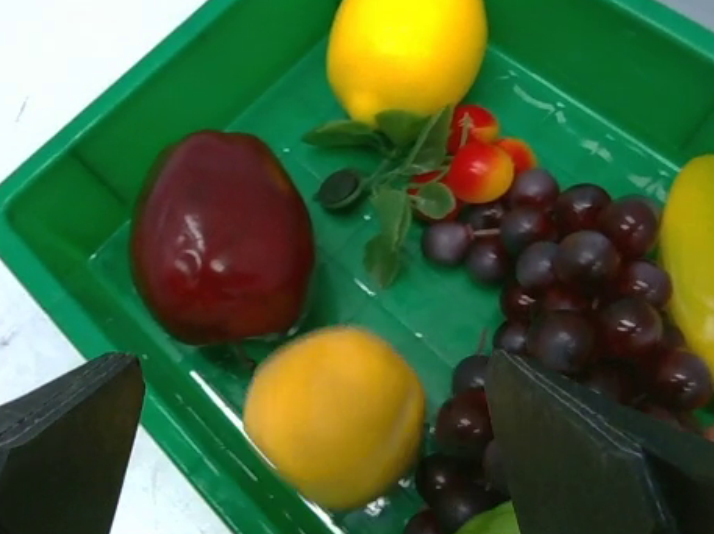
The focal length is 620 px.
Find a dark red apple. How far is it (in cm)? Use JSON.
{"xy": [221, 236], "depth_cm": 21.8}
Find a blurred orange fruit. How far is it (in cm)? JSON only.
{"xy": [335, 417], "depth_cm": 19.8}
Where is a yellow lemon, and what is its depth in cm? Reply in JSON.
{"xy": [408, 35], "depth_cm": 24.4}
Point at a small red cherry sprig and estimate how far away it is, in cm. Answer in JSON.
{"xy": [480, 164], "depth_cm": 24.4}
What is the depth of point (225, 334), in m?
0.228
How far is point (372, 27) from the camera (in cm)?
24.8
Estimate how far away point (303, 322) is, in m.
0.272
